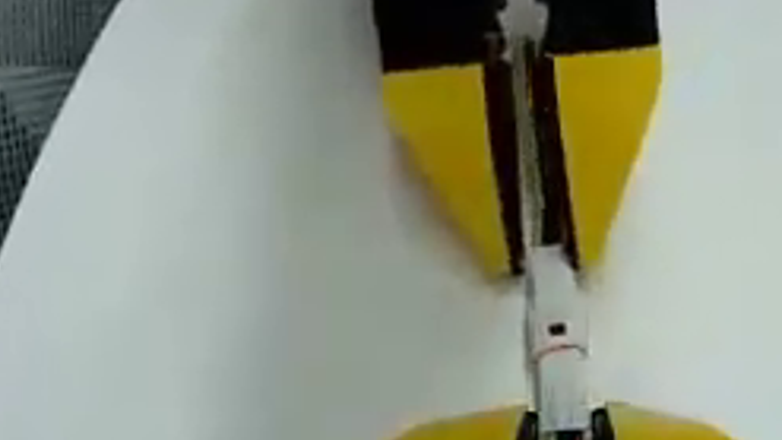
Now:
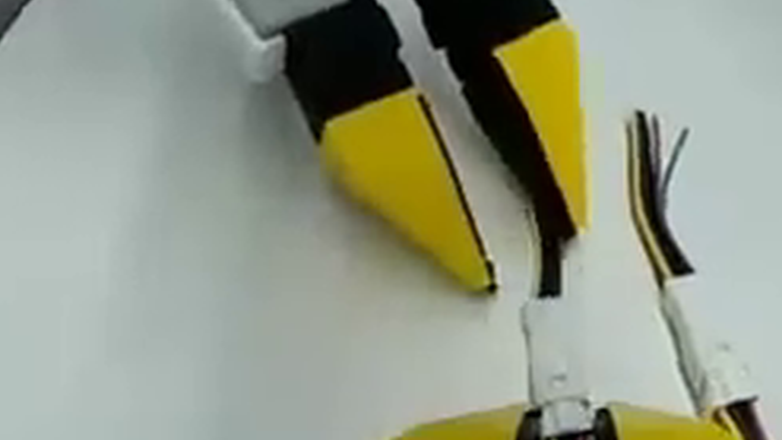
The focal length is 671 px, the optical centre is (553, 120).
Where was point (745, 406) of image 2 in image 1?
out of view
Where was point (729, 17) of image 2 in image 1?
out of view
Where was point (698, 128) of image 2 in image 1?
out of view
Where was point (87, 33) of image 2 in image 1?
out of view
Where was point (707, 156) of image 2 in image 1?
out of view
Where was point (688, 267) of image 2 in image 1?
out of view
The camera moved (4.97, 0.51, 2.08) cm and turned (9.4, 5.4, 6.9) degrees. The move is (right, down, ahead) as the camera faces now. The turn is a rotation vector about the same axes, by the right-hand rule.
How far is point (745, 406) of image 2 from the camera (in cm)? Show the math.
Same point in image 1: out of view, so can't triangulate
Depth by eye ≈ 12.2 cm
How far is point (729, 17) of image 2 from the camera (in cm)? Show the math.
Same point in image 1: out of view, so can't triangulate
Depth by eye ≈ 25.8 cm
